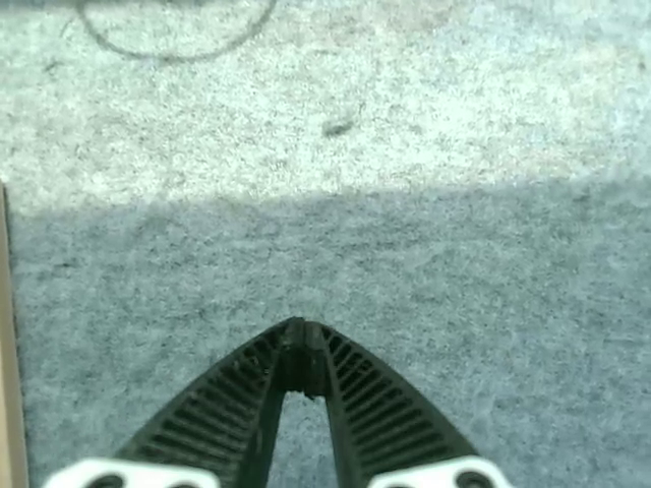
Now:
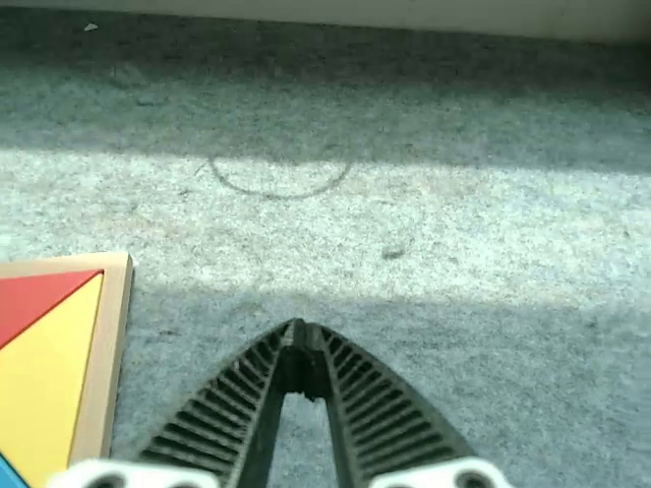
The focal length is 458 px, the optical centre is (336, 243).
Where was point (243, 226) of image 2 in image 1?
[138, 109]
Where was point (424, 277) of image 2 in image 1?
[378, 156]
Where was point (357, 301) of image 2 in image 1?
[294, 199]
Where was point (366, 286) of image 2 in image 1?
[304, 177]
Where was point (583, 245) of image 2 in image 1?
[584, 89]
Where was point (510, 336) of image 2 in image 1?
[482, 223]
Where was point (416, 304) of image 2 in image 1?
[367, 195]
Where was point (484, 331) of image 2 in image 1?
[451, 222]
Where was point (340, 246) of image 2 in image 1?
[268, 125]
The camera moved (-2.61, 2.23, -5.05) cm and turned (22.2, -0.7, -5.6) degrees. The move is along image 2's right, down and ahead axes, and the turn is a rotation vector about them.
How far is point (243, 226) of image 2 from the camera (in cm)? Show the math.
In image 1: (138, 109)
Lens distortion: small
Corrected for the turn = (138, 109) rotated by (-22.2, 0.7, 5.6) degrees = (158, 273)
Parallax in x = 158 - 243 = -85 px
Pixels from centre = 158 - 336 = -178 px
Depth = (focal length × move right - pixels from centre × move ahead) / parallax = (458 × (-2.61) - (-178) × (-5.05)) / (-85) = (-1195.38 - 898.9) / (-85) = -2094.28 / (-85) = 24.6 cm
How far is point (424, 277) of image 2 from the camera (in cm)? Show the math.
In image 1: (378, 156)
Lens distortion: small
Corrected for the turn = (378, 156) rotated by (-22.2, 0.7, 5.6) degrees = (383, 340)
Parallax in y = 340 - 277 = 63 px
Pixels from centre = 340 - 243 = 97 px
Depth = (focal length × move down - pixels from centre × move ahead) / parallax = (458 × 2.23 - 97 × (-5.05)) / 63 = (1021.34 - (-489.85)) / 63 = 1511.19 / 63 = 24.0 cm
